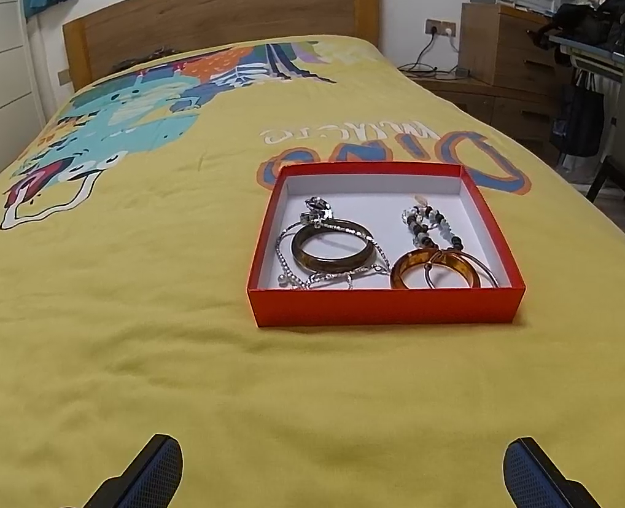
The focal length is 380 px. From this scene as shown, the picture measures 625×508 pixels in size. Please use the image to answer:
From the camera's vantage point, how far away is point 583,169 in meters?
1.548

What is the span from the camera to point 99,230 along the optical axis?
0.428 meters

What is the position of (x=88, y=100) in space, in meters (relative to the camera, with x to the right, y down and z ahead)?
(-0.938, -0.693, 1.308)

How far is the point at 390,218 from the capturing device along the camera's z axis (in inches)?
15.01

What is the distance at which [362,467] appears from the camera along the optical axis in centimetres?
17.9

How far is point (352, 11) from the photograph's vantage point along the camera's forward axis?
5.205 ft

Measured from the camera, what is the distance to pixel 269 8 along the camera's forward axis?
154.8 cm

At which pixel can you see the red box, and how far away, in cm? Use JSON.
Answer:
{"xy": [384, 306], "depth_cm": 26.1}

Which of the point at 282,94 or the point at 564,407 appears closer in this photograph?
the point at 564,407

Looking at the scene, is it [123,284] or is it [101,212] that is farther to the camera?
[101,212]

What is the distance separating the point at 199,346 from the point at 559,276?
31.7 cm

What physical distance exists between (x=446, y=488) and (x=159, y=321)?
0.795ft

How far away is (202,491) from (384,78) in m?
1.195

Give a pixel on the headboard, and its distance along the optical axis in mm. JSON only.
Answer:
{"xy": [223, 13], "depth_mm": 1539}

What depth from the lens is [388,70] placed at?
48.92 inches

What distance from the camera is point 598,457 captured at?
0.520 ft

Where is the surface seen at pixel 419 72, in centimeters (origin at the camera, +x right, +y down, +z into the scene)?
(50.3, -93.3, 169.7)

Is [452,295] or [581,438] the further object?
[452,295]

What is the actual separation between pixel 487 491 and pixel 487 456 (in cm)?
2.2
